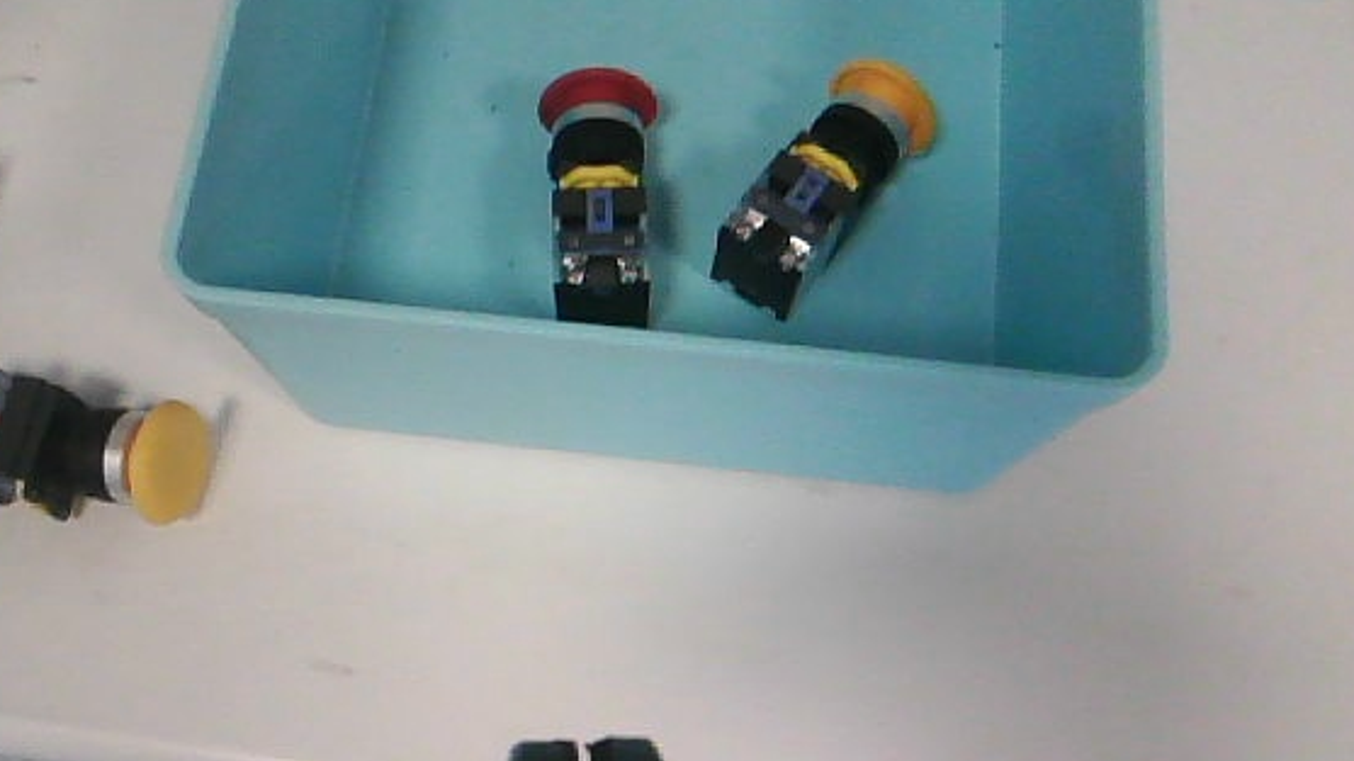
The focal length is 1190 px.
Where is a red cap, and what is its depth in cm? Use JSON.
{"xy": [589, 86], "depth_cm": 37.9}
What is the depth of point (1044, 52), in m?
0.383
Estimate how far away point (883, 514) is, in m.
0.380
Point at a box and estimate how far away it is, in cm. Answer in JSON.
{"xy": [360, 232], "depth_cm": 40.8}
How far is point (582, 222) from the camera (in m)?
0.367
